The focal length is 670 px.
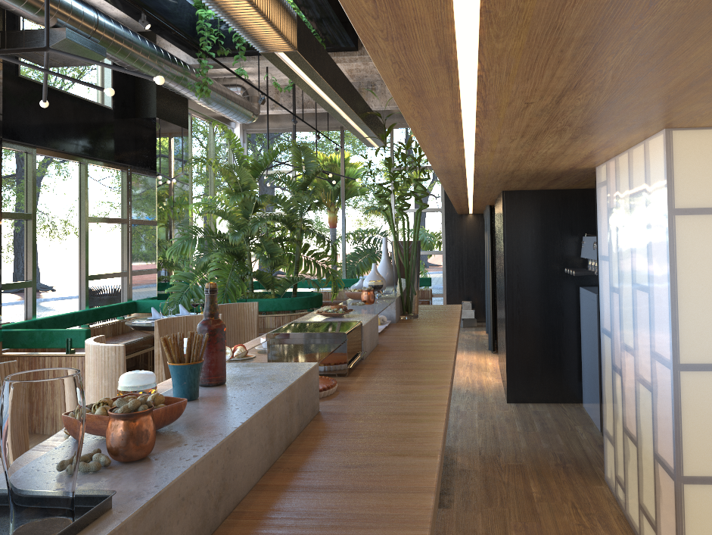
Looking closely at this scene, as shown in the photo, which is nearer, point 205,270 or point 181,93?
point 181,93

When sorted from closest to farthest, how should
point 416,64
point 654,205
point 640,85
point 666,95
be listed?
point 416,64
point 640,85
point 666,95
point 654,205

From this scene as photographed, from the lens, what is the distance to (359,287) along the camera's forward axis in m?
4.53

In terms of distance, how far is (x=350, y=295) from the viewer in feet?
14.0

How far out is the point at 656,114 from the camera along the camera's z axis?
7.81 ft

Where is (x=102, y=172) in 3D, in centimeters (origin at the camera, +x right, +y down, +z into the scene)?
(-318, -121, 868)

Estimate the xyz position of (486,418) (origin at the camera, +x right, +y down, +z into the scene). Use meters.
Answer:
(1.14, 1.32, 5.92)

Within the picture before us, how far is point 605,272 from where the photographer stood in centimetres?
408

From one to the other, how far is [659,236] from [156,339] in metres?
2.94

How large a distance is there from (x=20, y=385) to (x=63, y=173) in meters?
7.62

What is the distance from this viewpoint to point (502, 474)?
14.9 ft

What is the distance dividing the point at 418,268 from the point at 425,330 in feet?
2.22

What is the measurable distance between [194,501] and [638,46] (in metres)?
1.35

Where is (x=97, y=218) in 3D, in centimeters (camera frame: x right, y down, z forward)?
(-315, -61, 847)

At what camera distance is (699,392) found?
2742 millimetres

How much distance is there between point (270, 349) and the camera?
244 centimetres

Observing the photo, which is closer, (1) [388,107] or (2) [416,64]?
(2) [416,64]

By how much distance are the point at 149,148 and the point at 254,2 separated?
7.54m

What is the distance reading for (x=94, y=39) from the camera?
21.3ft

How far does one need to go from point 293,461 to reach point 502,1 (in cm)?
115

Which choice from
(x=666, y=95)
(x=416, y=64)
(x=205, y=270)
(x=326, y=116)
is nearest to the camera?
(x=416, y=64)

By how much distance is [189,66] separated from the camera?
854 centimetres
